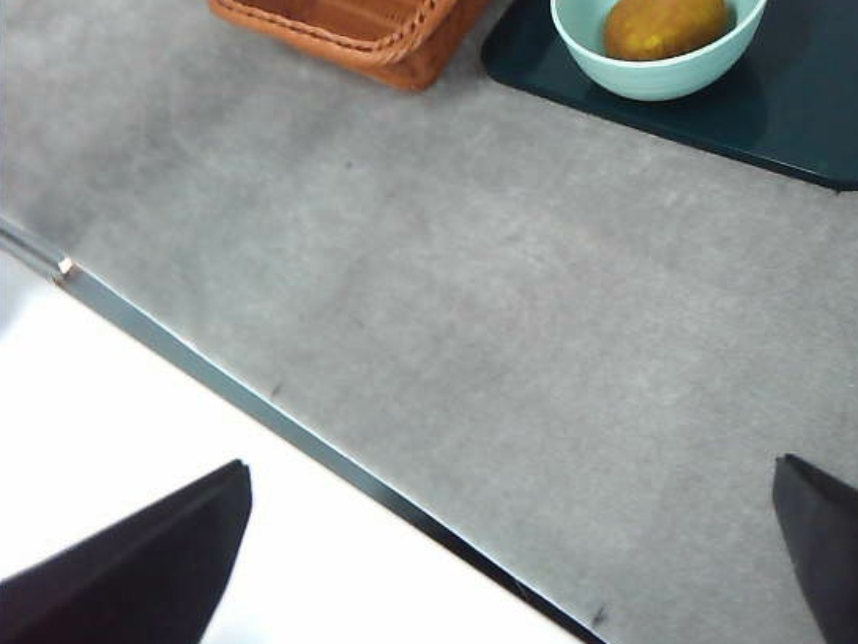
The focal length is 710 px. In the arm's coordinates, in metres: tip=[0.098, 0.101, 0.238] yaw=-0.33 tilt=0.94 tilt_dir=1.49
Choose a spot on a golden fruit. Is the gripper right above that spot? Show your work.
Golden fruit: pixel (666, 14)
Going straight down, the gripper lands at: (671, 627)
Gap right in the picture: about 0.035 m
Gap up in the picture: about 0.303 m
Picture right, in the arm's axes = (cos(yaw), sin(yaw)) = (cos(-0.33), sin(-0.33)) = (0.946, -0.324)
Picture up, in the arm's axes = (-sin(yaw), cos(yaw)) = (0.324, 0.946)
Move = gap right * picture right + gap up * picture up = 0.035 * (0.946, -0.324) + 0.303 * (0.324, 0.946) = (0.131, 0.275) m
New position = tip + move = (0.098, 0.101) + (0.131, 0.275) = (0.229, 0.376) m
Distance to move = sqrt(0.131^2 + 0.275^2) = 0.305 m
Lined up (within 0.02 m)? 0.305 >= 0.02, so no
